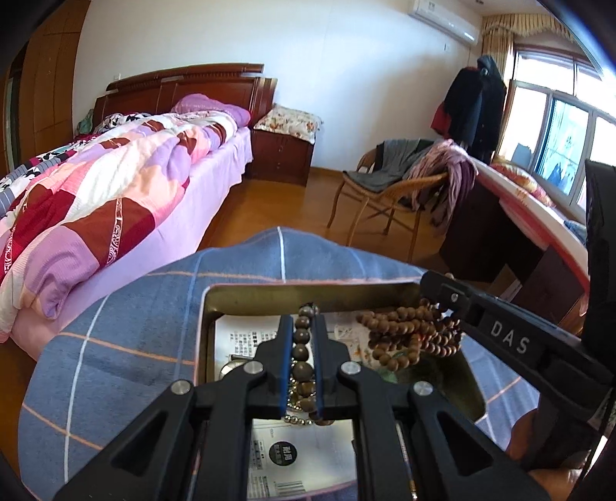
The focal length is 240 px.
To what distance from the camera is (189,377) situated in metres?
0.15

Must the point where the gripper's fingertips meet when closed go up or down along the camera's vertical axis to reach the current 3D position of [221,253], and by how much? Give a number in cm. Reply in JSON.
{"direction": "up", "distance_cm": 4.4}

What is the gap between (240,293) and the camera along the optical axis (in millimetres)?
179

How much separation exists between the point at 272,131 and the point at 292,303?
182.8 cm

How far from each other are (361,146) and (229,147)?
1.41 metres

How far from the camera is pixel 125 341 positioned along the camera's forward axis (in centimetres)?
14.7

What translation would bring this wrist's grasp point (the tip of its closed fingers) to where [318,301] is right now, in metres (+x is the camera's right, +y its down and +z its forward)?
(0.016, 0.000, 0.075)

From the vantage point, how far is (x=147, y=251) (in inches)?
20.45

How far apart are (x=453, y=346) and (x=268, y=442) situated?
0.15 m

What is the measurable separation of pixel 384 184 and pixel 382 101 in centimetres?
137.6

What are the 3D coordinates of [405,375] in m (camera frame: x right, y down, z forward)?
(0.091, 0.098, 0.173)

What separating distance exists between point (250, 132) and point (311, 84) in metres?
0.76

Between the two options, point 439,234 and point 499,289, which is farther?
point 499,289

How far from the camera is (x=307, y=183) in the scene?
2.04 metres

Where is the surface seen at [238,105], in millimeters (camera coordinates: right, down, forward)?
(-523, -1315, 1608)

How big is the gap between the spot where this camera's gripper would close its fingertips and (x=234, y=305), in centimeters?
7.9

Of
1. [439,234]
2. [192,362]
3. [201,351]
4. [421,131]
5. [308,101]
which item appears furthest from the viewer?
[421,131]

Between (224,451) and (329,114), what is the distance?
2.35 metres

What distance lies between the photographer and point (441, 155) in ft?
2.71

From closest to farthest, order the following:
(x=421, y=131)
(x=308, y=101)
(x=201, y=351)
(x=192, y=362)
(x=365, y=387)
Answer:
(x=365, y=387) < (x=201, y=351) < (x=192, y=362) < (x=308, y=101) < (x=421, y=131)

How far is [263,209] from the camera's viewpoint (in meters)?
1.56

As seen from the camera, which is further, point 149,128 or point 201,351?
point 149,128

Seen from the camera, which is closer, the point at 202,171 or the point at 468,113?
the point at 202,171

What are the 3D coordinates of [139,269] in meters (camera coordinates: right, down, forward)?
(-0.400, 0.018, 0.487)

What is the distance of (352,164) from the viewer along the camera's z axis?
2.20 metres

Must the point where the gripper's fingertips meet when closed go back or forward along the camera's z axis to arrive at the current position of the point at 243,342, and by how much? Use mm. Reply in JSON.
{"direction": "forward", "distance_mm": 49}

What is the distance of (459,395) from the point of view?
139 millimetres
